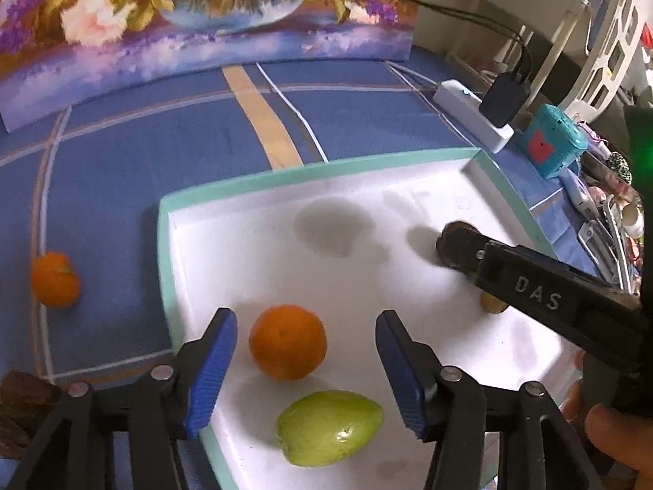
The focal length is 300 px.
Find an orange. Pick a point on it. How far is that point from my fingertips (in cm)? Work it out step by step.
Where the fingertips would meet: at (301, 312), depth: about 13.1 cm
Orange: at (287, 342), depth: about 13.3 cm
Forward = object depth - fingertip depth = 13.3 - 13.1 = 0.2 cm
Right of the fingertips: about -0.7 cm
Down from the fingertips: about 1.5 cm
Straight-line distance = sqrt(forward^2 + right^2 + down^2) = sqrt(0.2^2 + (-0.7)^2 + 1.5^2) = 1.7 cm
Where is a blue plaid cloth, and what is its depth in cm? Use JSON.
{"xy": [112, 164], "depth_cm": 20.9}
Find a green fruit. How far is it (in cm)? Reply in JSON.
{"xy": [329, 428], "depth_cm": 11.0}
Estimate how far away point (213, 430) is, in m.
0.116
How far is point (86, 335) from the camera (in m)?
0.141
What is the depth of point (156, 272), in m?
0.172
